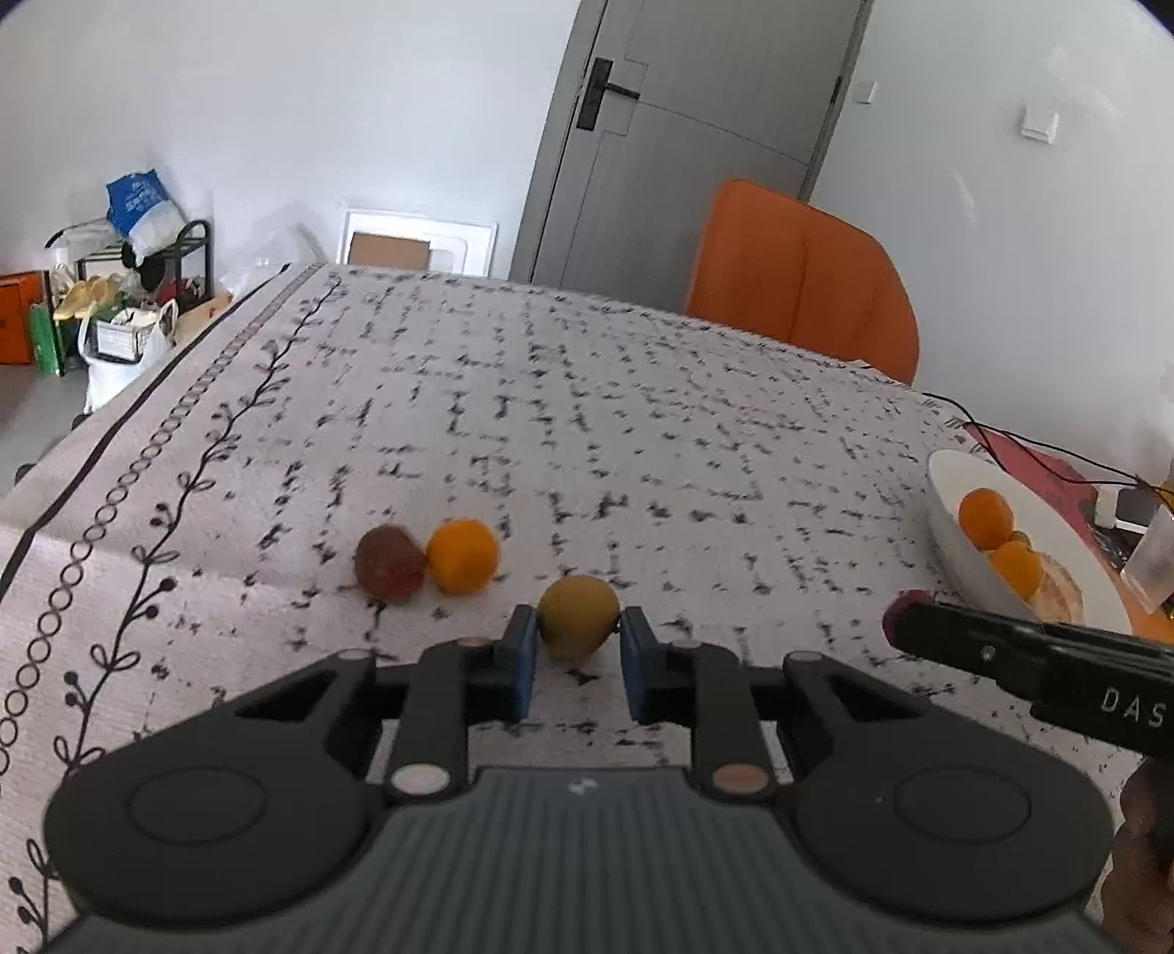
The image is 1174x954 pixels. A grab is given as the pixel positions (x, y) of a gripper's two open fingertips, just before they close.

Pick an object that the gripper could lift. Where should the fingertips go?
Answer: [[313, 593], [529, 550]]

